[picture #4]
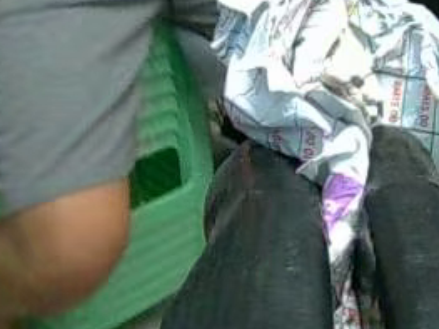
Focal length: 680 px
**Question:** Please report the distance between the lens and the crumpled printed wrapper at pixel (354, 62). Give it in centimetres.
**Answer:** 10.0 centimeters.

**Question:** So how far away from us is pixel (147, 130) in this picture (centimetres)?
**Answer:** 92.6 centimeters.

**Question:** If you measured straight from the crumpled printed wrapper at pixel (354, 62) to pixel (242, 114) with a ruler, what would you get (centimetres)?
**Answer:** 2.5 centimeters.

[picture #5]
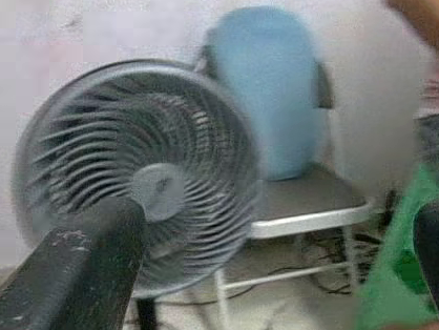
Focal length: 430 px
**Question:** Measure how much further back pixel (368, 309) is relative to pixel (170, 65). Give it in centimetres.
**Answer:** 58.1 centimeters.

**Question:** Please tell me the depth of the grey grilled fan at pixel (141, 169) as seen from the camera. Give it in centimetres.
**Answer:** 46.1 centimeters.

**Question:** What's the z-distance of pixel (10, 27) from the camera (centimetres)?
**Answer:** 103.1 centimeters.

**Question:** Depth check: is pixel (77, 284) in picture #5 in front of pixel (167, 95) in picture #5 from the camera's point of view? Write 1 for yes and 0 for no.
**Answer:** 1

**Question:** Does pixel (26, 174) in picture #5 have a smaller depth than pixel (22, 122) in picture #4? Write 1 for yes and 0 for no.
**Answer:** 1

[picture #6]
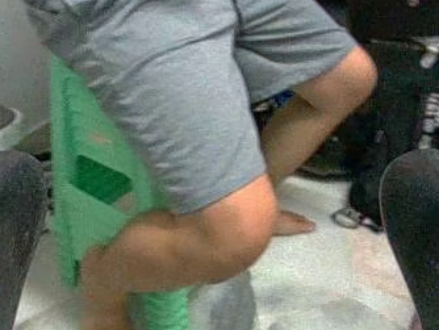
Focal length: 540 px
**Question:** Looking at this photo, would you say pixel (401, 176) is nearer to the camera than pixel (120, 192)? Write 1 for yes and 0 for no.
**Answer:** 1

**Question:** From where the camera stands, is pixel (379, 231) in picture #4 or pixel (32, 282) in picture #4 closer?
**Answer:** Pixel (379, 231) in picture #4.

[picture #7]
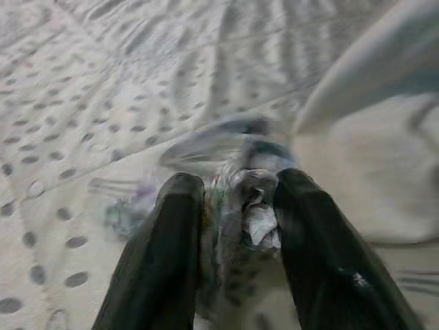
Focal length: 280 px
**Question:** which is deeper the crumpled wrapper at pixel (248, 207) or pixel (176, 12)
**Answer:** Pixel (176, 12).

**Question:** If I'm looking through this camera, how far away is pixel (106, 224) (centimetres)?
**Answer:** 12.9 centimeters.

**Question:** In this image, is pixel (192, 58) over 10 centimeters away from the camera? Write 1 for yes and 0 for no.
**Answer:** 1

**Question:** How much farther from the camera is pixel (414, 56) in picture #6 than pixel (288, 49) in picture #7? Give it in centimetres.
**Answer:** 93.6 centimeters.

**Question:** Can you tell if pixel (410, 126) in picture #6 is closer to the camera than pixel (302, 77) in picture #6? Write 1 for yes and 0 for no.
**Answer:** 0

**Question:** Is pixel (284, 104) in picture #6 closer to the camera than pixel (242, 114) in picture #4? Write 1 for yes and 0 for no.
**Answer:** 0

